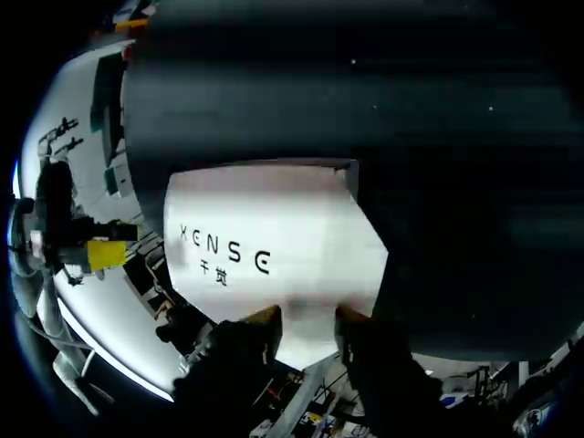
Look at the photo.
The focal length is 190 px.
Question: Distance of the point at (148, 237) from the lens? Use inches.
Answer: 53.9 inches

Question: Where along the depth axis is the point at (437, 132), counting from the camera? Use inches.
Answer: 3.3 inches

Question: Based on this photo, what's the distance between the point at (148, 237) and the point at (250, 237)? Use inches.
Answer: 75.7 inches

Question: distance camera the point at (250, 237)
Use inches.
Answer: 4.7 inches

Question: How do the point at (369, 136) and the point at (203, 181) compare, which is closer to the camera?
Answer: the point at (369, 136)

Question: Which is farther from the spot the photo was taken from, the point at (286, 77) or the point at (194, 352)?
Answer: the point at (194, 352)

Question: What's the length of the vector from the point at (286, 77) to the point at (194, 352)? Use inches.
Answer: 149.9 inches

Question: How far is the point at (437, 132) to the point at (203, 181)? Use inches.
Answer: 7.4 inches

